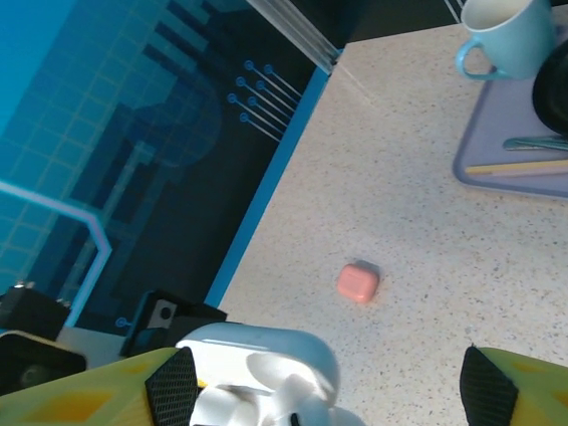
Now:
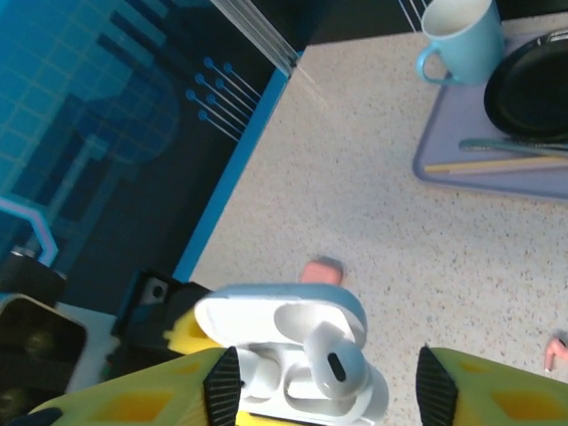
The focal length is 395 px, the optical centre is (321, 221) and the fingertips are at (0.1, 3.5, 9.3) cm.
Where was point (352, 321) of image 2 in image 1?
[320, 379]
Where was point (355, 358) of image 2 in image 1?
[319, 420]
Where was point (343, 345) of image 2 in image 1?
[310, 403]
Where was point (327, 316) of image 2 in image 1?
[297, 370]
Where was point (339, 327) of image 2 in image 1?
[310, 381]
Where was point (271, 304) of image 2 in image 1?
[241, 352]
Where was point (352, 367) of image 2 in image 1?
out of view
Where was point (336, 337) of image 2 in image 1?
[304, 393]
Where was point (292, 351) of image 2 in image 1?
[268, 397]
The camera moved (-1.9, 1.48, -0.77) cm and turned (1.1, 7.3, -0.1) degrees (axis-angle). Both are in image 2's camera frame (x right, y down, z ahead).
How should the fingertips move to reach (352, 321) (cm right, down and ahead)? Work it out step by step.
In image 1: (320, 379)
Lens distortion: small
With the camera's turn undone = (320, 379) rotated by (-1.1, -7.3, 0.1) degrees = (269, 389)
Shift in x = 269 - 352 = -83 px
Pixels from centre = 269 - 321 = -52 px
Depth = (focal length · move right - pixels from centre · move ahead) / shift = (395 · (-1.9) - (-52) · (-0.77)) / (-83) = (-750.5 - 40.04) / (-83) = -790.54 / (-83) = 9.5 cm
Right of the camera = (x - centre x) · depth / focal length = (352 - 321) · 9.5 / 395 = 0.7 cm
Down from the camera = (y - centre y) · depth / focal length = (321 - 221) · 9.5 / 395 = 2.4 cm
From the fingertips = (right, down, depth) - fingertips = (0.7, 2.4, 9.5) - (0.1, 3.5, 9.3) = (0.6, -1.1, 0.2) cm
Between the fingers? maybe
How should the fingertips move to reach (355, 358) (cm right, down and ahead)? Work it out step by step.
In image 1: (319, 420)
Lens distortion: small
With the camera's turn undone = (319, 420) rotated by (-1.1, -7.3, 0.1) degrees = (268, 431)
Shift in x = 268 - 355 = -87 px
Pixels from centre = 268 - 321 = -53 px
Depth = (focal length · move right - pixels from centre · move ahead) / shift = (395 · (-1.9) - (-53) · (-0.77)) / (-87) = (-750.5 - 40.81) / (-87) = -791.31 / (-87) = 9.1 cm
Right of the camera = (x - centre x) · depth / focal length = (355 - 321) · 9.1 / 395 = 0.8 cm
Down from the camera = (y - centre y) · depth / focal length = (358 - 221) · 9.1 / 395 = 3.2 cm
From the fingertips = (right, down, depth) - fingertips = (0.8, 3.2, 9.1) - (0.1, 3.5, 9.3) = (0.7, -0.3, -0.2) cm
Between the fingers? yes
